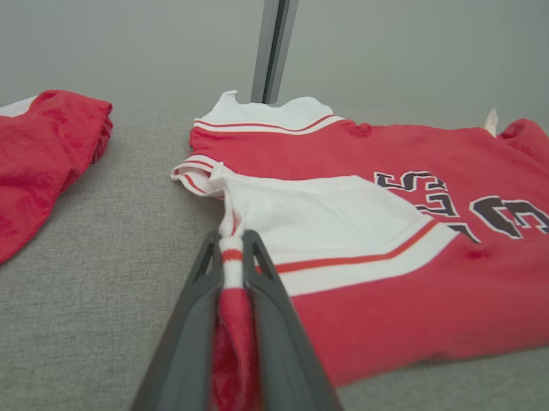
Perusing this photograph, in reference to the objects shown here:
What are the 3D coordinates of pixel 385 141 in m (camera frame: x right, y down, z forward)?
(0.106, -0.061, 0.286)

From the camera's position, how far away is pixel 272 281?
0.261 feet

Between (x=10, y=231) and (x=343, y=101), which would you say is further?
(x=343, y=101)

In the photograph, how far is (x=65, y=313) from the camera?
11.3cm

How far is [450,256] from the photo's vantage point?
171 millimetres

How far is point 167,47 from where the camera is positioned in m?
0.545

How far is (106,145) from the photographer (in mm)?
199

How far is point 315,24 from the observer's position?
604mm

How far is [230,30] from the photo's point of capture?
562 mm

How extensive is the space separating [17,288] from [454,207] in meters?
0.276

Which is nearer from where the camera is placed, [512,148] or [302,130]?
[302,130]

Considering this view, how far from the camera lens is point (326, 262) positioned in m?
0.144

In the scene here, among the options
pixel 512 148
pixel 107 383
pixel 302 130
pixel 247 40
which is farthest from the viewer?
pixel 247 40

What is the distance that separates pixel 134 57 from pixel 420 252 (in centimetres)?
61.0

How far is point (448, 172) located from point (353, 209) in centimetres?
12.7

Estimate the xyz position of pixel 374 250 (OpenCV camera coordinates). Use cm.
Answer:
(5.4, 2.5, 15.9)

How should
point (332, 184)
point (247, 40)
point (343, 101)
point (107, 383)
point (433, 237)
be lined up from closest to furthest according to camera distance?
point (107, 383)
point (433, 237)
point (332, 184)
point (247, 40)
point (343, 101)

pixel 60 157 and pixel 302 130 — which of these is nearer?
pixel 60 157

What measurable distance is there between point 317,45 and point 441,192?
0.524m

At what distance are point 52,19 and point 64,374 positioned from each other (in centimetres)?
62.4

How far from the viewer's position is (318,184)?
203mm

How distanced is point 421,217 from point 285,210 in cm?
9.3

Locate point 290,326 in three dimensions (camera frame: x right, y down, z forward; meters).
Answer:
(0.004, 0.029, 0.066)
